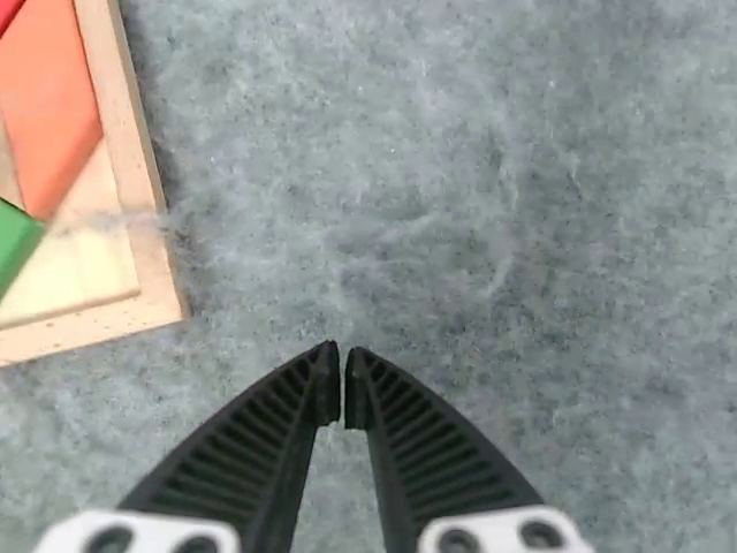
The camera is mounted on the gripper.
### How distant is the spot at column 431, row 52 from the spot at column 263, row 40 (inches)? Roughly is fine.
approx. 2 inches

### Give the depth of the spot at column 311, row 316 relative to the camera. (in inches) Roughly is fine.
approx. 6 inches

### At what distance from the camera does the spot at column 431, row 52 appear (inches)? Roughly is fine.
approx. 6 inches

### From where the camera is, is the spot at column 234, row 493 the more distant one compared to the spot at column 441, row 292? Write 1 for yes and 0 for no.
0

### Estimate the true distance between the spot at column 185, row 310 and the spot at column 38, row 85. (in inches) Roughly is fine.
approx. 3 inches

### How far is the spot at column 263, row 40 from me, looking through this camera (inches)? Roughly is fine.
approx. 6 inches

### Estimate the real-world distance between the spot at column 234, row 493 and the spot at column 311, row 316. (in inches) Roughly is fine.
approx. 3 inches

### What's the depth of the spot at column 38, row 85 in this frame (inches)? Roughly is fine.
approx. 6 inches

